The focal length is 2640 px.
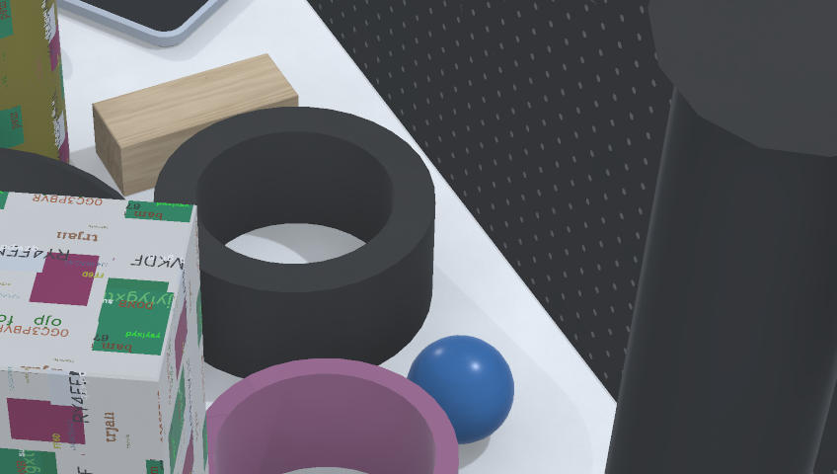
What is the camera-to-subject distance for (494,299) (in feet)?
3.379

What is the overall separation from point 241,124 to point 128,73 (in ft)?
0.380

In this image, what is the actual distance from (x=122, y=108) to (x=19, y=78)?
6.6 cm

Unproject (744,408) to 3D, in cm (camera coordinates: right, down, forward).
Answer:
(7.5, 4.0, 61.1)

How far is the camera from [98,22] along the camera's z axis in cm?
115.2

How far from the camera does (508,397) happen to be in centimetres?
95.6

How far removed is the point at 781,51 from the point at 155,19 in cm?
64.6

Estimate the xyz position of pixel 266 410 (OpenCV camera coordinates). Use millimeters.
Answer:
(-54, 61, 933)

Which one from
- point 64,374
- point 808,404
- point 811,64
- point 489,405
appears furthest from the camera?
point 489,405

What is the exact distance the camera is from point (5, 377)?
0.735m

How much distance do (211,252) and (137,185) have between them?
0.104 metres

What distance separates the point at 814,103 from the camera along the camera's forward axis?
0.535 m

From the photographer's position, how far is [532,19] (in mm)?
1660

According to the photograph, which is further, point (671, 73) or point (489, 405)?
point (489, 405)

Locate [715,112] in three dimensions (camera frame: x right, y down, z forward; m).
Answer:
(0.061, -0.026, 0.542)

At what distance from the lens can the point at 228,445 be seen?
0.924 meters

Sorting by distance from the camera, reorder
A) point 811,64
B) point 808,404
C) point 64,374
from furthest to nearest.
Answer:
point 64,374 → point 808,404 → point 811,64

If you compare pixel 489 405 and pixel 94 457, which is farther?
pixel 489 405

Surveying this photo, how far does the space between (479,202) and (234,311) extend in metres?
0.866

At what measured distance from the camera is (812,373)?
0.610 metres

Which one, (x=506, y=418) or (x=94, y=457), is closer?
(x=94, y=457)

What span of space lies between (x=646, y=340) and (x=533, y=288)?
1168 millimetres

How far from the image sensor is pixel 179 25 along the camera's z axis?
44.94 inches
